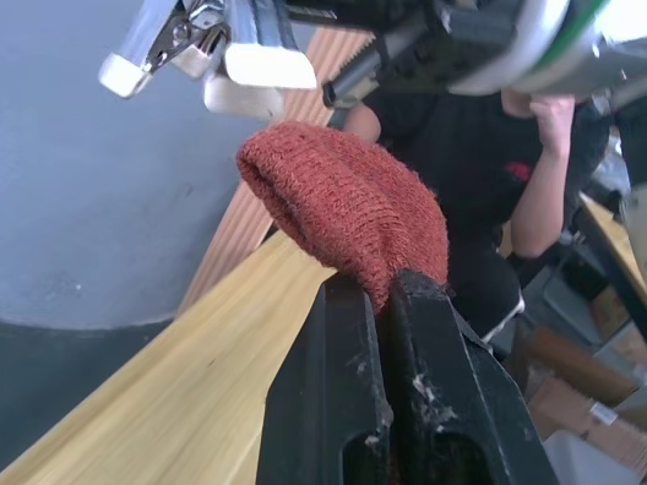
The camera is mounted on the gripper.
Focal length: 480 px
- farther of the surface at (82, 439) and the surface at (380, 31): surface at (82, 439)
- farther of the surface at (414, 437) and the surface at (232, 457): surface at (232, 457)
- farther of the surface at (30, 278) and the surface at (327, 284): surface at (30, 278)
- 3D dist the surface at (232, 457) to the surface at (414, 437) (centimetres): 27.6
